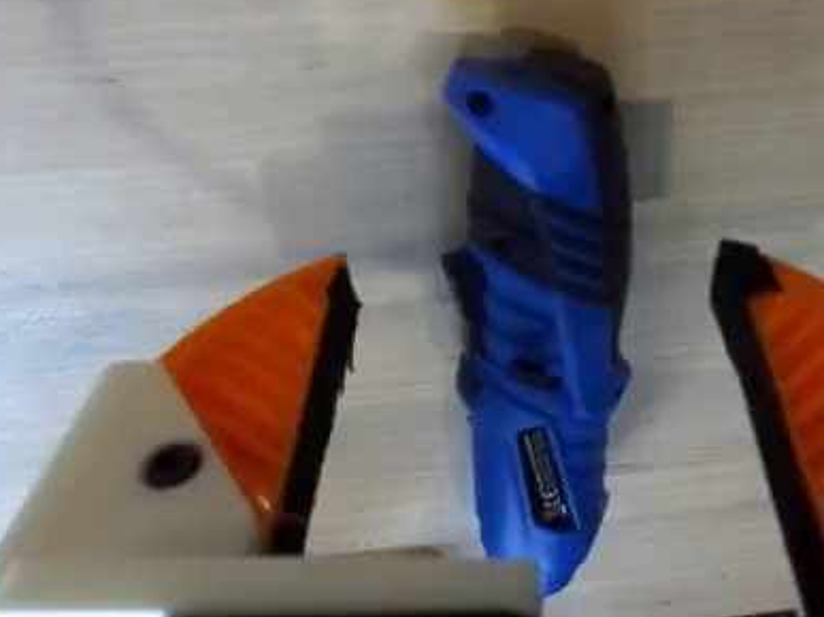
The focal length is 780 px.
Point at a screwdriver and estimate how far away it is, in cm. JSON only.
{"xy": [537, 356], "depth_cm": 22.9}
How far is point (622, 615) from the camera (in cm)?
35.4
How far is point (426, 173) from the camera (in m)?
0.24
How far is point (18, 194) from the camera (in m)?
0.23
